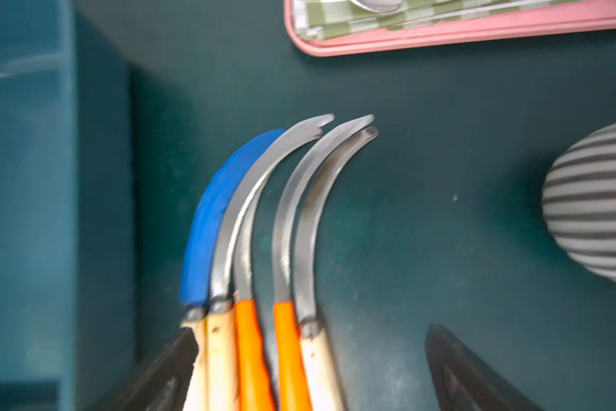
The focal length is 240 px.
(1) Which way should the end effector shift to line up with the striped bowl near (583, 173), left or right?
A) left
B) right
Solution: B)
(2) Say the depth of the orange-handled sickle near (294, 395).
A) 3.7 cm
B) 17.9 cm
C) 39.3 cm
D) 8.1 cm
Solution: B)
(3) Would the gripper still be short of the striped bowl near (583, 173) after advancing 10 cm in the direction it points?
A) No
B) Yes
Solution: A)
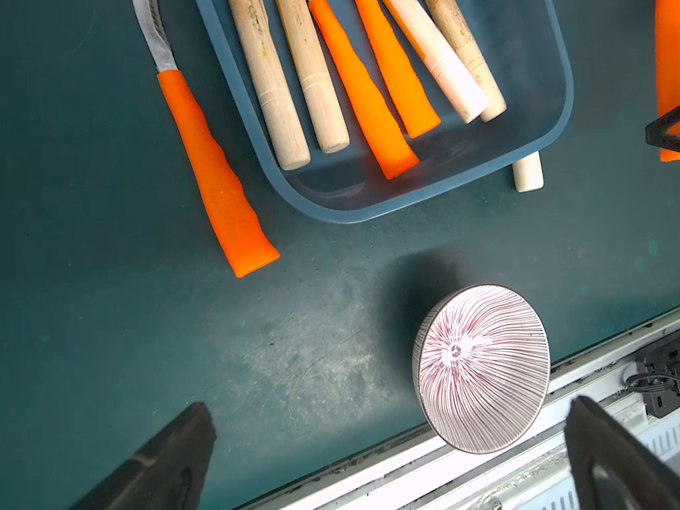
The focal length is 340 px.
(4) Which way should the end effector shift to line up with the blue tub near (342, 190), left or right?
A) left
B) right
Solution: A)
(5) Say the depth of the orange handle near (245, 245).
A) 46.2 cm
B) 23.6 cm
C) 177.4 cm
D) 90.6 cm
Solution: B)
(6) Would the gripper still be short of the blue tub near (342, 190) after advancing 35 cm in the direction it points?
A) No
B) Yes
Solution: A)
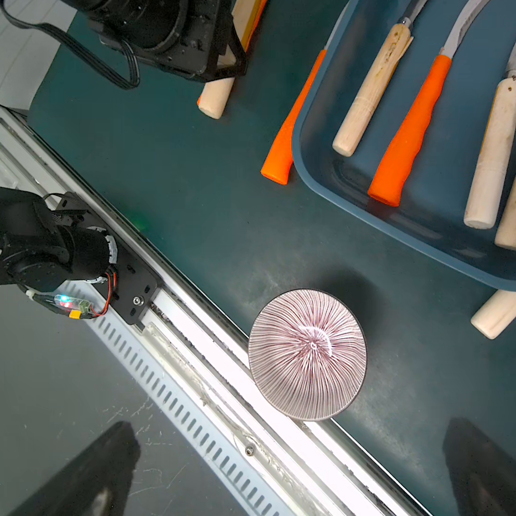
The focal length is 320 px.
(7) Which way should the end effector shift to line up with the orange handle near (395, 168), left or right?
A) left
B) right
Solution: B)
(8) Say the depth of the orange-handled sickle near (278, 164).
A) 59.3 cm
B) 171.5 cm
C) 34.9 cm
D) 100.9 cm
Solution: C)
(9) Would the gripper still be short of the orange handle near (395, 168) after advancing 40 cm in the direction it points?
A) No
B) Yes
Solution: A)
